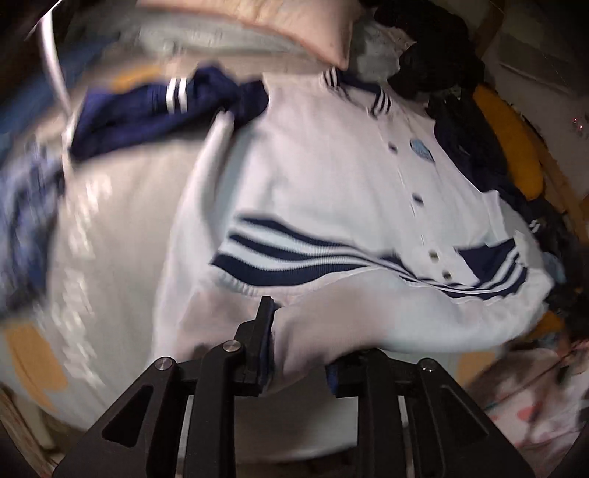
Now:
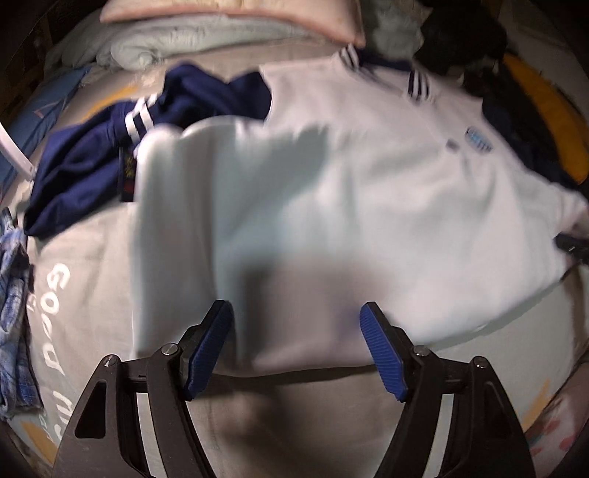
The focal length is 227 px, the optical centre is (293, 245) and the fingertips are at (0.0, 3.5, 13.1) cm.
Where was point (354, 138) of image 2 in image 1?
[323, 136]
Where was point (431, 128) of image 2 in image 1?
[381, 135]
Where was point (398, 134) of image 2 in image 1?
[356, 137]
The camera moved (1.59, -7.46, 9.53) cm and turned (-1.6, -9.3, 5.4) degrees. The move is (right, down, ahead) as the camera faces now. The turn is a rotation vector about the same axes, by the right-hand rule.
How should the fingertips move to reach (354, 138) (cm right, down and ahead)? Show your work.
Same point in image 1: (323, 136)
Lens distortion: too large to triangulate
Depth by eye: about 15.6 cm
Right of the camera: about 4.7 cm
Down from the camera: about -8.3 cm
Offset = (right, down, depth) - fingertips = (4.7, -8.3, 15.6) - (0.0, 3.5, 13.1) = (4.7, -11.8, 2.5) cm
Between the fingers? no
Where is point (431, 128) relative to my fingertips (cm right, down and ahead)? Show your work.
Same point in image 1: (381, 135)
Lens distortion: too large to triangulate
Depth by eye: about 21.7 cm
Right of the camera: about 17.4 cm
Down from the camera: about -14.7 cm
Offset = (right, down, depth) - fingertips = (17.4, -14.7, 21.7) - (0.0, 3.5, 13.1) = (17.4, -18.2, 8.6) cm
Between the fingers? no
